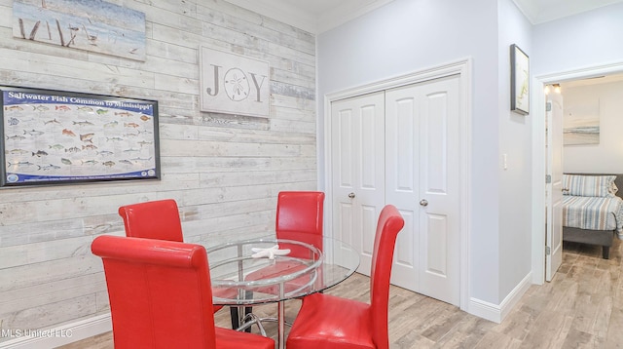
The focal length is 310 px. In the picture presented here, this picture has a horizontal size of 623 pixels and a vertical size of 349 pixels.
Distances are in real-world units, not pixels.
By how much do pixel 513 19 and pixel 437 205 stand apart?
165 centimetres

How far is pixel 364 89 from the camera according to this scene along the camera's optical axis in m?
3.18

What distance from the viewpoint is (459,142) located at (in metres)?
2.52

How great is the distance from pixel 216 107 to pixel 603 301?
379 cm

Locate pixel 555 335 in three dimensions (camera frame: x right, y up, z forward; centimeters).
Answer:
(170, -112, 215)

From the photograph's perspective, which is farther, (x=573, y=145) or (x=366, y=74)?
(x=573, y=145)

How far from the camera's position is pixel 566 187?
5.31 metres

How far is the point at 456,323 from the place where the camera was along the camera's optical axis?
2.33m

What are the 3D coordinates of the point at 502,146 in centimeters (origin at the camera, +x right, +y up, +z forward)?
(148, 21, 238)

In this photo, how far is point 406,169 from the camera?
9.52 ft

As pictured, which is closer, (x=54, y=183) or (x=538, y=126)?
(x=54, y=183)

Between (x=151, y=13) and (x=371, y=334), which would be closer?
(x=371, y=334)

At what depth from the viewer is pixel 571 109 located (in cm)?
574

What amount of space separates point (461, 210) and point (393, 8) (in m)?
1.97

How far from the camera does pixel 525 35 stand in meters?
2.79

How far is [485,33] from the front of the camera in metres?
2.34

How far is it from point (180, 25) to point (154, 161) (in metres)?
1.17

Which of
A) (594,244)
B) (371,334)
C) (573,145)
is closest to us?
(371,334)

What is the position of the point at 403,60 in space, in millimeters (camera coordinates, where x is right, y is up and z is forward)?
(857, 1057, 2867)

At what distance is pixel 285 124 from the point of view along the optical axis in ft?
11.2

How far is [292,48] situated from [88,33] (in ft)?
6.27

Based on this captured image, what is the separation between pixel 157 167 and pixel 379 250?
1946mm

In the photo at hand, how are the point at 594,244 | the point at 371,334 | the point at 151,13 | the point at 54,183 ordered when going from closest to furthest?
the point at 371,334 → the point at 54,183 → the point at 151,13 → the point at 594,244
